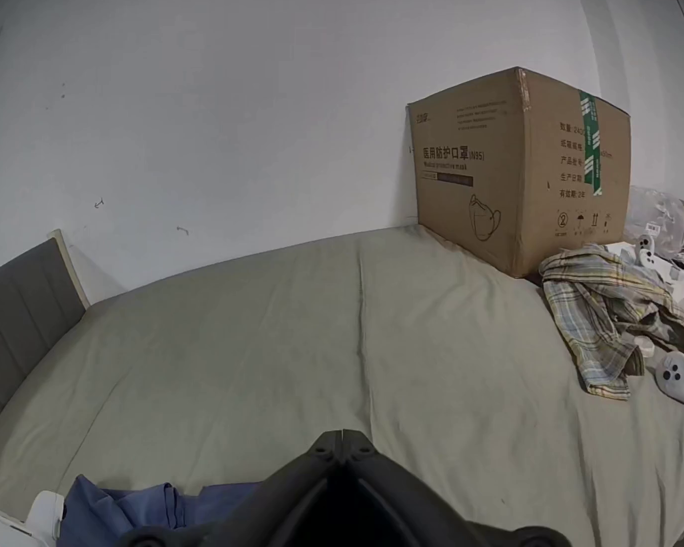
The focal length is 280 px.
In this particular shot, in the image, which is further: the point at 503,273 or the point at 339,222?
the point at 339,222

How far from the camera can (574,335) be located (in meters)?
0.368

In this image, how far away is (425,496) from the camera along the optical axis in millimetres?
57

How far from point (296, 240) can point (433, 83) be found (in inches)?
33.55

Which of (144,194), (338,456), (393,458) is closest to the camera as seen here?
(338,456)

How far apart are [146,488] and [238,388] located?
20.2 cm

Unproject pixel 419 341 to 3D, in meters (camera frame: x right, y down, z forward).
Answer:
(0.124, 0.106, 0.434)

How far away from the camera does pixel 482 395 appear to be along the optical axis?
31.0 cm

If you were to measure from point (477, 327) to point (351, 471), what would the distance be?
437 millimetres

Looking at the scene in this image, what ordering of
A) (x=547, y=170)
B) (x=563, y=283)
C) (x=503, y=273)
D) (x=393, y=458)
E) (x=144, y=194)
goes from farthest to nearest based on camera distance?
(x=144, y=194), (x=503, y=273), (x=547, y=170), (x=563, y=283), (x=393, y=458)

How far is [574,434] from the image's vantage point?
0.716 ft

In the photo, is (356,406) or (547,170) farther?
(547,170)

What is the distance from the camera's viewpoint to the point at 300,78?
2.884 ft

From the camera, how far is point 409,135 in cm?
102.9

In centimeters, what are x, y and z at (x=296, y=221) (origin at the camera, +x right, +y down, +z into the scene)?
(-17.0, -20.0, 106.4)

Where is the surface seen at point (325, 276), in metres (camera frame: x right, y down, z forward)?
(-0.043, 0.008, 0.729)

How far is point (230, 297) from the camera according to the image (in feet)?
2.295

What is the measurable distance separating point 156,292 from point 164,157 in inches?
19.42

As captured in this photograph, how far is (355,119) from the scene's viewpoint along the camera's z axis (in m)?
0.973

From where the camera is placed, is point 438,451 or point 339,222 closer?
point 438,451

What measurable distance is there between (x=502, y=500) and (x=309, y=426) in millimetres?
233

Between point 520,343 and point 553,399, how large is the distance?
0.124 metres

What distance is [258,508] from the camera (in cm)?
5.4
